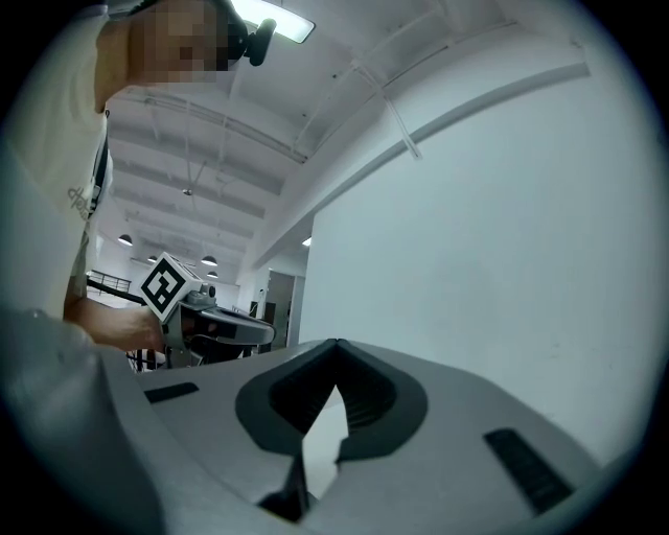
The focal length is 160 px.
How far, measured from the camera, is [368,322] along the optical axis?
675 millimetres

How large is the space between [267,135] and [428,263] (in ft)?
8.086

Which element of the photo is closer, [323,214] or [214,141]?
[323,214]

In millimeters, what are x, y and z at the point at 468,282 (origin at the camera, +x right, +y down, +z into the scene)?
(413, 55, 400)

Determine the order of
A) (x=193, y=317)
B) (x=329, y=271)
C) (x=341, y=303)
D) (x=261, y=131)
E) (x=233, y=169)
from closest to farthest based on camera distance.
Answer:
(x=193, y=317) < (x=341, y=303) < (x=329, y=271) < (x=261, y=131) < (x=233, y=169)

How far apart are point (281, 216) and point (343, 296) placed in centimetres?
189.4

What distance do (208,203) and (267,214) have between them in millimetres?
1819

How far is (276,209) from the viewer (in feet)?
9.294

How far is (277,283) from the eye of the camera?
466.8 cm

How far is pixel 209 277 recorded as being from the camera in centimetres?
483.2

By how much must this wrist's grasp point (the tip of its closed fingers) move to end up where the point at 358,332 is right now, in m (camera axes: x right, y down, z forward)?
(0.117, 0.267, 0.598)

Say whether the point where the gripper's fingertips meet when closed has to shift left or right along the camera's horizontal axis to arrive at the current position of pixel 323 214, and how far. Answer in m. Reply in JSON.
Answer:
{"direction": "left", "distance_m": 0.088}

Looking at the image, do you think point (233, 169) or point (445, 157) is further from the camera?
point (233, 169)

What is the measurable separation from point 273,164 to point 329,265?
2.578 m

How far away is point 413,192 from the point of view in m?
0.641

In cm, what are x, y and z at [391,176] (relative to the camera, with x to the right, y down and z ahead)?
(31.2, -48.9, 77.4)

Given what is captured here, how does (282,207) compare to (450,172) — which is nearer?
(450,172)

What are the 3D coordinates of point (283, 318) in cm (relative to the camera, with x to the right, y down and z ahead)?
(-154.7, 162.3, 455.0)

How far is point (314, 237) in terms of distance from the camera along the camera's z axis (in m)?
1.324

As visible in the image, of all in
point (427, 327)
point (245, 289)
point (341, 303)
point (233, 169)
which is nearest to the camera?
point (427, 327)

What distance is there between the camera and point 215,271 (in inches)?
192.16

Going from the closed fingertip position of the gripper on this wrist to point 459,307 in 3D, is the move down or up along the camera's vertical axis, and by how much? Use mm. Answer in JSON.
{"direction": "down", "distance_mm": 79}

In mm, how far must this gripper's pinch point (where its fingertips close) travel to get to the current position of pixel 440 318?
502

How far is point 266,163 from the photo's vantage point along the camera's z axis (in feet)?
8.030

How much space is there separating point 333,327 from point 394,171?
926mm

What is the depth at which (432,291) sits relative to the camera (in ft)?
1.609

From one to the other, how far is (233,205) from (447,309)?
462.2 centimetres
